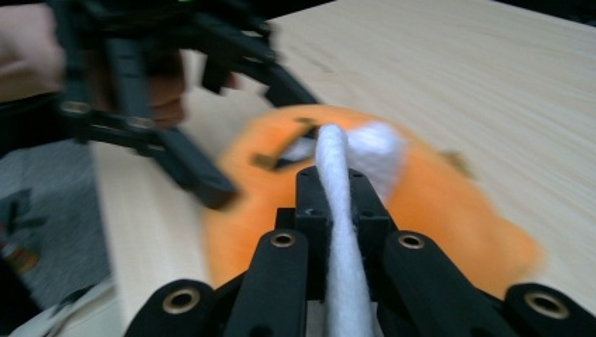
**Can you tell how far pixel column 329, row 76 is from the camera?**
Looks like 35.4 cm.

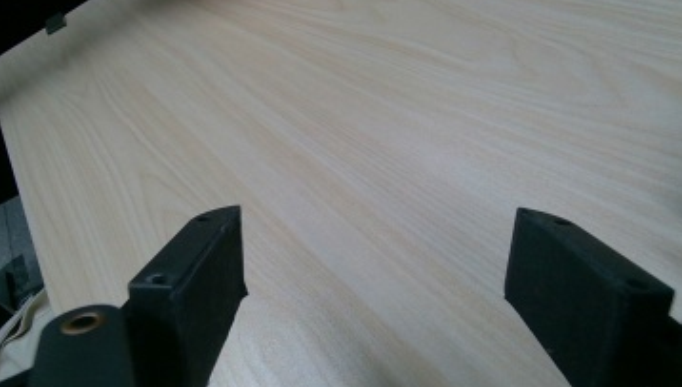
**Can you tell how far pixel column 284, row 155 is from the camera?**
Looks like 20.7 cm.

